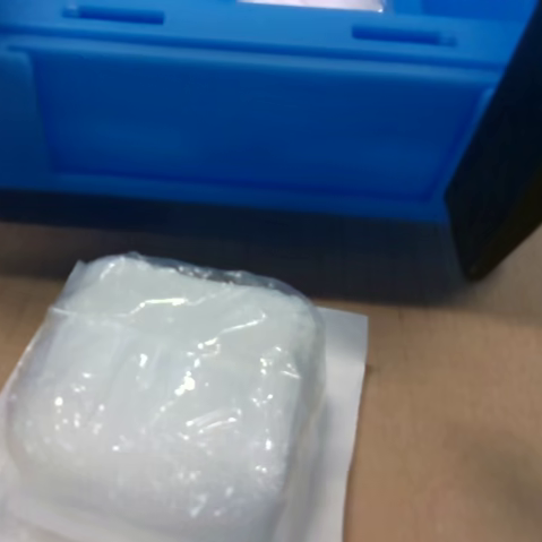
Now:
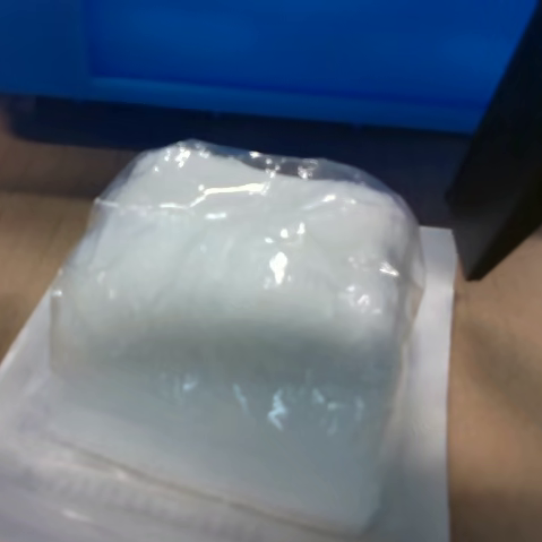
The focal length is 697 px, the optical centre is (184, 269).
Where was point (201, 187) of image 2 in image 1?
[139, 298]
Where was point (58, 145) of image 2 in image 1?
[25, 224]
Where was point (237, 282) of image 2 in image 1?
[162, 390]
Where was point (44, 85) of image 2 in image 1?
[10, 180]
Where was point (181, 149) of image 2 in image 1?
[124, 261]
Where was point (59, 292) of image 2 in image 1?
[14, 397]
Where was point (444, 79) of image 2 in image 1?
[359, 178]
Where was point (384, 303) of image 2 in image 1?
[284, 405]
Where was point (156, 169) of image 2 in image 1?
[102, 278]
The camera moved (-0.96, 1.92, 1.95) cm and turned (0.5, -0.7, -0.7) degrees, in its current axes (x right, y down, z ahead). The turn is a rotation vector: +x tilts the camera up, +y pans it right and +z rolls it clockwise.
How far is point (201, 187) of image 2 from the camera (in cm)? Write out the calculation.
Match in image 1: (139, 298)
Lens distortion: small
Without the rotation = (139, 298) rotated by (-0.5, 0.7, 0.7) degrees = (147, 304)
Disparity in y = 304 - 187 = 117 px
Pixels from centre = 304 - 269 = 35 px
Depth = (focal length * move down - pixels from centre * move ahead) / disparity = (697 * 1.92 - 35 * 1.95) / 117 = (1338.24 - 68.25) / 117 = 1269.99 / 117 = 10.9 cm
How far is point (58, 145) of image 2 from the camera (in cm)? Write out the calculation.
Match in image 1: (25, 224)
Lens distortion: small
Without the rotation = (25, 224) rotated by (-0.5, 0.7, 0.7) degrees = (35, 228)
Disparity in y = 228 - 145 = 83 px
Pixels from centre = 228 - 269 = -41 px
Depth = (focal length * move down - pixels from centre * move ahead) / disparity = (697 * 1.92 - (-41) * 1.95) / 83 = (1338.24 - (-79.95)) / 83 = 1418.19 / 83 = 17.1 cm
